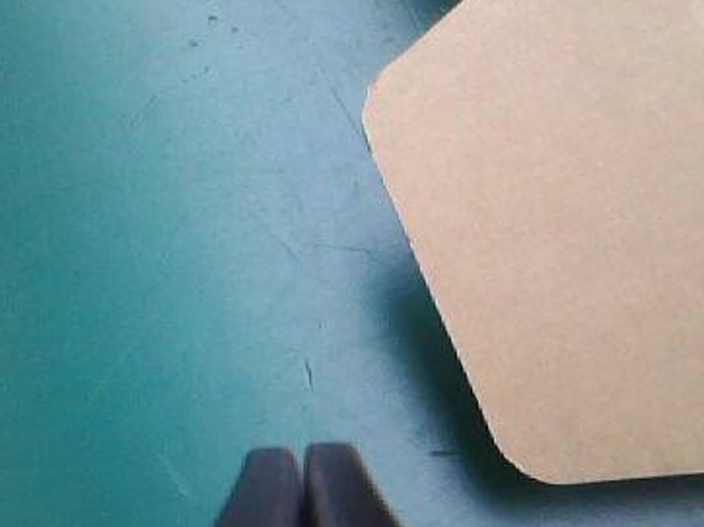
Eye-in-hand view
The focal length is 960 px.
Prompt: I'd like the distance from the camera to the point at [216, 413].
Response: Depth: 12.1 inches.

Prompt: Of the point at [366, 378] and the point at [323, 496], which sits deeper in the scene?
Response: The point at [366, 378] is more distant.

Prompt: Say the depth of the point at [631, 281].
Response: It's 8.6 inches away.

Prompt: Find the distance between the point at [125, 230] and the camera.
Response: Roughly 13.0 inches.

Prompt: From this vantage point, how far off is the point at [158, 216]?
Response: 13.1 inches from the camera.

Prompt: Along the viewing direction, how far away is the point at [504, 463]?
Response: Around 11.9 inches.

